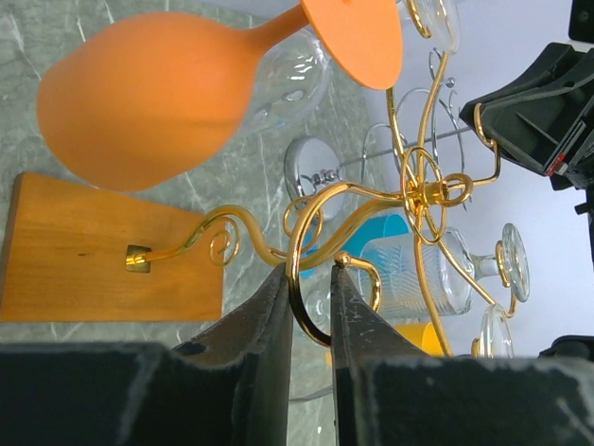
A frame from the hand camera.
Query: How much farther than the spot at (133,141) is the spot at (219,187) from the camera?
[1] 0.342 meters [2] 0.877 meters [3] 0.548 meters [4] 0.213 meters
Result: [1] 0.342 meters
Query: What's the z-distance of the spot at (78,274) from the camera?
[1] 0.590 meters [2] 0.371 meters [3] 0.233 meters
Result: [2] 0.371 meters
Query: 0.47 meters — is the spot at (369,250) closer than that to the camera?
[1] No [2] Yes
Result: [1] No
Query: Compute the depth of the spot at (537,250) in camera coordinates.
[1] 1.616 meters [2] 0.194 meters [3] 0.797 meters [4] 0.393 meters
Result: [3] 0.797 meters
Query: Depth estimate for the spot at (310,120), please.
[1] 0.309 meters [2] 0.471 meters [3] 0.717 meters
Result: [3] 0.717 meters
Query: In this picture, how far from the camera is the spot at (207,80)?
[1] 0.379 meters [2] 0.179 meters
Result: [2] 0.179 meters
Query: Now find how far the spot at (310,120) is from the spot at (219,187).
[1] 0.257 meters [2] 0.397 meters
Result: [1] 0.257 meters
